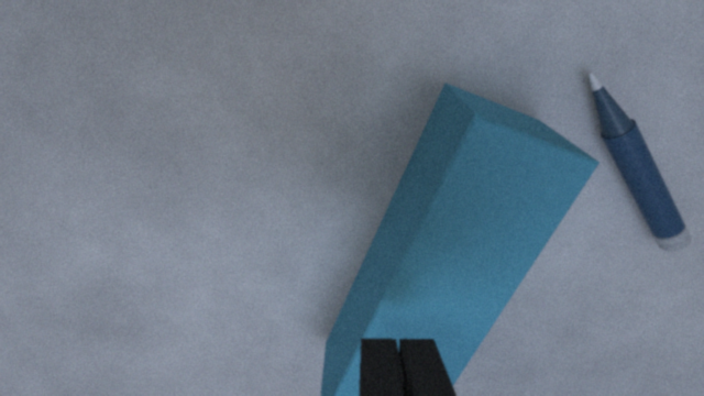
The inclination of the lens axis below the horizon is 65°.
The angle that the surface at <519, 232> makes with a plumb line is 90°.
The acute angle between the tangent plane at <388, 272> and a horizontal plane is 89°.
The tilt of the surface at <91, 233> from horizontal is 0°.
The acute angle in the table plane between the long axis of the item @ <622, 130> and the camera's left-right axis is 54°.
